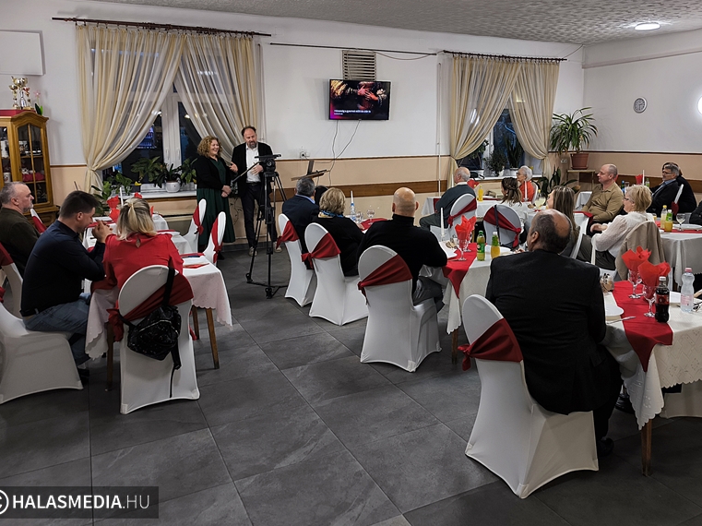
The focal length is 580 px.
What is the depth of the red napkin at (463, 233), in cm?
417.0
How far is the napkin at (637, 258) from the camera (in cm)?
316.5
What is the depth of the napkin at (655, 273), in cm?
295.2
